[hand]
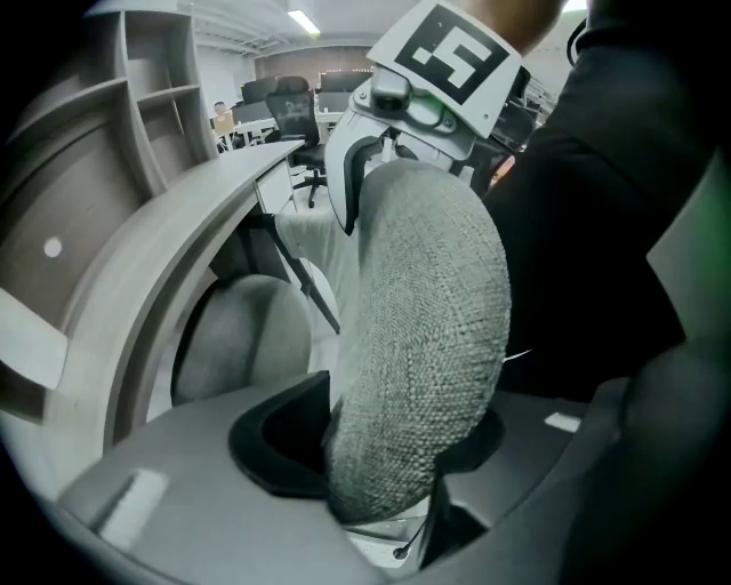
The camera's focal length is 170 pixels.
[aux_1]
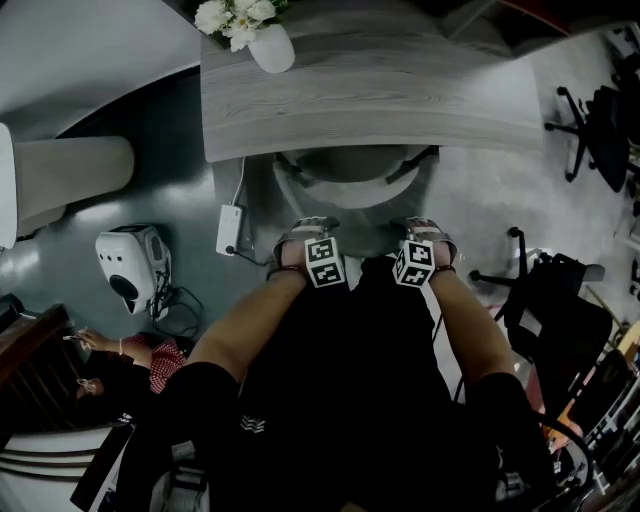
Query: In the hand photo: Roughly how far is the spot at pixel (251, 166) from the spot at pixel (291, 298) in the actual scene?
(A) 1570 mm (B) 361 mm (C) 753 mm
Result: (B) 361 mm
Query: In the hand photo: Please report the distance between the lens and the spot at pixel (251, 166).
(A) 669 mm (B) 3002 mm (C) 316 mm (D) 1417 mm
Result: (C) 316 mm
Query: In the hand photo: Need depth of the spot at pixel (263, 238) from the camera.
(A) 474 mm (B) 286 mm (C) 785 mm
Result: (A) 474 mm
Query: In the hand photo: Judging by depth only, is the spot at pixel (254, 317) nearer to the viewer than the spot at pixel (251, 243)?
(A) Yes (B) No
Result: (A) Yes
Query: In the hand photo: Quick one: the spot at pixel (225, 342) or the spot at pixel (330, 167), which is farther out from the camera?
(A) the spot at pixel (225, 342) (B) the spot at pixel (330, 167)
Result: (A) the spot at pixel (225, 342)
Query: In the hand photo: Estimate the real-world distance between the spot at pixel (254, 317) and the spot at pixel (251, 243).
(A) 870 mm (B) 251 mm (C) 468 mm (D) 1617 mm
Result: (B) 251 mm
